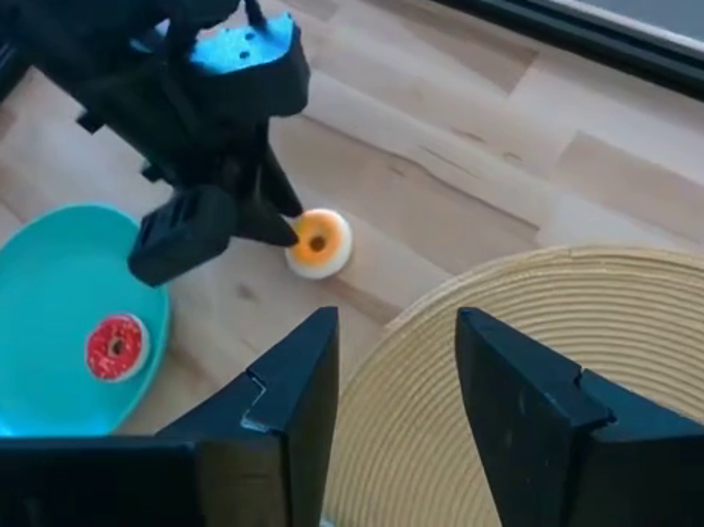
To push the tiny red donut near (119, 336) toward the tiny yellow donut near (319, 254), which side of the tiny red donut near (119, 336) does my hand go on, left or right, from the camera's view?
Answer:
left
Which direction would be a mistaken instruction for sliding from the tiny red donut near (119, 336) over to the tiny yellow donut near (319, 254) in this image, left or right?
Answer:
left
